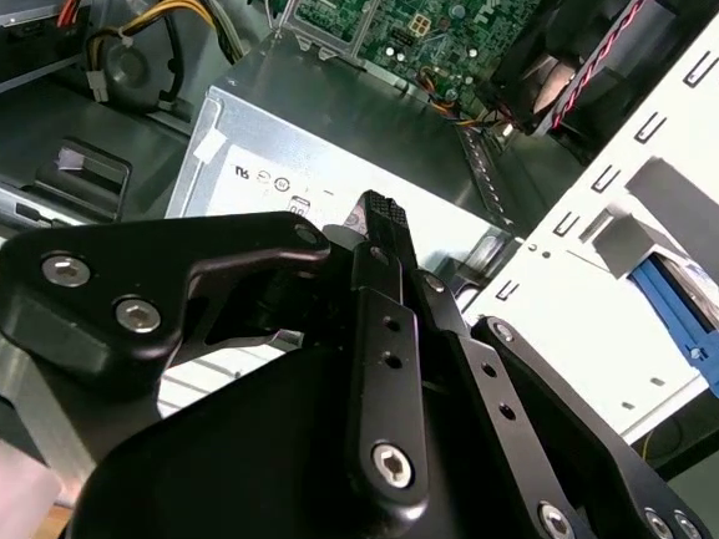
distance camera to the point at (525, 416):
87 mm.
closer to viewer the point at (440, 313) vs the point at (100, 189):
The point at (440, 313).
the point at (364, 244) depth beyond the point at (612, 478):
37 mm.
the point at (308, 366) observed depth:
86 mm.
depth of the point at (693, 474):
1805 mm.
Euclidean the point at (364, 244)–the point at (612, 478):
71 mm.
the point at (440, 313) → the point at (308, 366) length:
41 mm.
